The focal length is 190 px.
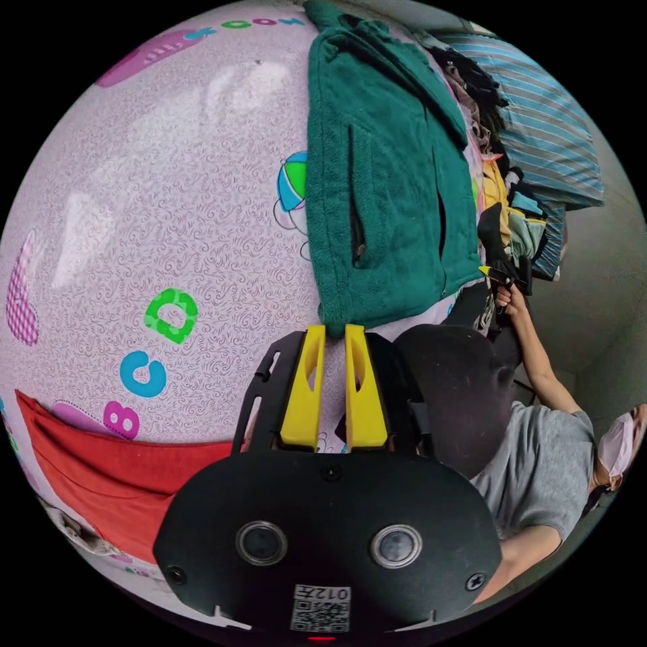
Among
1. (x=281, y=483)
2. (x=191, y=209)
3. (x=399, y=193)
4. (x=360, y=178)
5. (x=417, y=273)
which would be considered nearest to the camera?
(x=281, y=483)

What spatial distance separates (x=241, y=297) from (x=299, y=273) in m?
0.062

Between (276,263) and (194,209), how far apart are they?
88mm

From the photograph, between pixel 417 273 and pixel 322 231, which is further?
pixel 417 273

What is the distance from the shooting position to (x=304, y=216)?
0.167 m

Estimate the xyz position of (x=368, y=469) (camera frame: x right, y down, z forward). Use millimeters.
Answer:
(13, 42, 48)

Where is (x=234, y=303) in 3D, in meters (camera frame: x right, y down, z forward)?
(-0.082, -0.024, 0.156)

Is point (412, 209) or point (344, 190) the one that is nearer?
point (344, 190)

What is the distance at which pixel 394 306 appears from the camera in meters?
0.257

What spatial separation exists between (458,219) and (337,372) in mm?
474

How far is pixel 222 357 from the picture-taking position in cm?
16.1

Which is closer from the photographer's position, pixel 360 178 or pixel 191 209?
pixel 191 209

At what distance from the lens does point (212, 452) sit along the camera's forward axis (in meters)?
0.158

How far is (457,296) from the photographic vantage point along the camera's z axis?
50.1cm

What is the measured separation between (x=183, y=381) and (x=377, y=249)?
0.242m

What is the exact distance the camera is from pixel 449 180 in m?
0.302

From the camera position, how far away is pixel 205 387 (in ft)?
0.517

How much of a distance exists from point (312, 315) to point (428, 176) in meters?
0.327

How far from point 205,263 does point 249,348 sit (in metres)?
0.088

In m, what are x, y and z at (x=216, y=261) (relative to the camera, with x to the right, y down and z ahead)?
(-0.091, -0.057, 0.136)

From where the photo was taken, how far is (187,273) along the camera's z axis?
124mm

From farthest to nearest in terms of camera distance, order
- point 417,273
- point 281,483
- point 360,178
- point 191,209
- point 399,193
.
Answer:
point 417,273
point 399,193
point 360,178
point 191,209
point 281,483

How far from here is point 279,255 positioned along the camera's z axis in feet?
0.547
